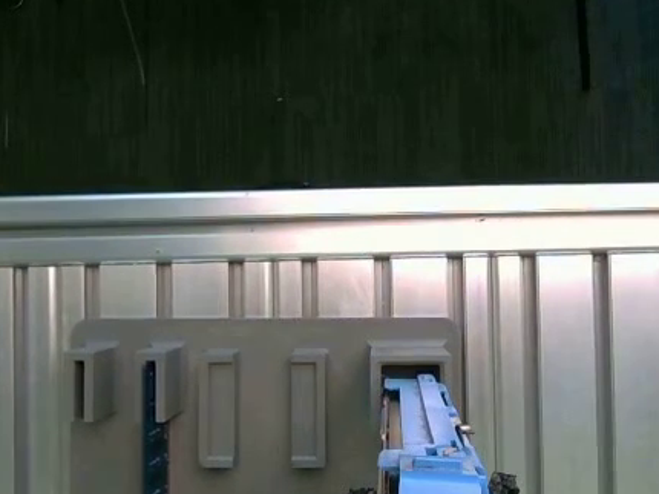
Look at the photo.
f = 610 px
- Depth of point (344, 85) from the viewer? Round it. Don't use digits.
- one hundred sixteen centimetres
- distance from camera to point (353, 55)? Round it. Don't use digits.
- one hundred sixteen centimetres
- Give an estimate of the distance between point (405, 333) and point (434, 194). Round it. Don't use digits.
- eight centimetres
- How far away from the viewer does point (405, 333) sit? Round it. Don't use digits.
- thirty-two centimetres
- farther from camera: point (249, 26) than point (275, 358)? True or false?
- true
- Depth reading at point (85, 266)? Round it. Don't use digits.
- thirty-four centimetres
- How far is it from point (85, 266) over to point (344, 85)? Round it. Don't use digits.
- eighty-nine centimetres
